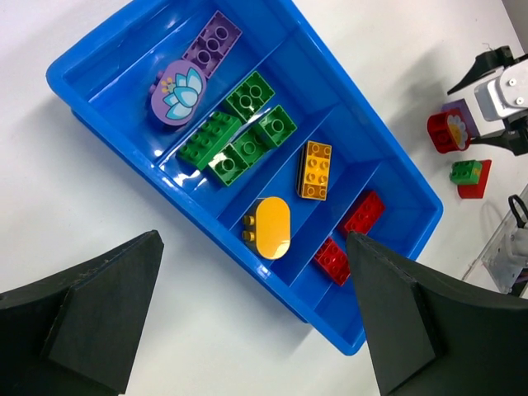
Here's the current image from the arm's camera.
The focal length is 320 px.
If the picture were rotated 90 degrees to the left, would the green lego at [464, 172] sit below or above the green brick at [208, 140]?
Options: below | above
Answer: above
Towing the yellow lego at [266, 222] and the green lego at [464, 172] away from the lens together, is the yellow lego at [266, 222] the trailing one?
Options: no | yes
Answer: yes
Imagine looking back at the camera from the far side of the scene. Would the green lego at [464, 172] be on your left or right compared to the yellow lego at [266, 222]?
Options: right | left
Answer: left
